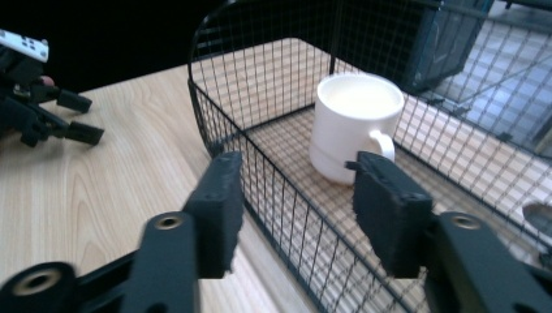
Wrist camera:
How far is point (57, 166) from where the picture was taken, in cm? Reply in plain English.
34.6 centimeters.
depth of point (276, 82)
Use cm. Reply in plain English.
Approximately 48.3 centimeters.
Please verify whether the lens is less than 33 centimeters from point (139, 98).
No
